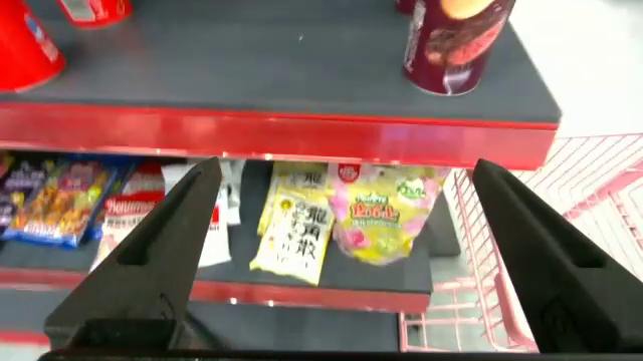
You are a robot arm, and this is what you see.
What's the depth to the red can at (25,45)? Roughly 0.266 metres
Depth of the maroon can at (457,40) from the viewer? Roughly 0.229 metres
Need to know the nearer one: the spot at pixel (199,45) or the spot at pixel (284,334). The spot at pixel (199,45)
is the spot at pixel (452,319) more distant from the lens than the spot at pixel (371,130)
Answer yes or no. Yes
How far is the spot at pixel (491,182) from me, looking through this camera? Roughly 0.110 metres
How far is the spot at pixel (409,311) from where the picture was taken? Roughly 0.610 metres
how about the spot at pixel (77,116), is it farther than 0.7 metres from the camera
Answer yes or no. No
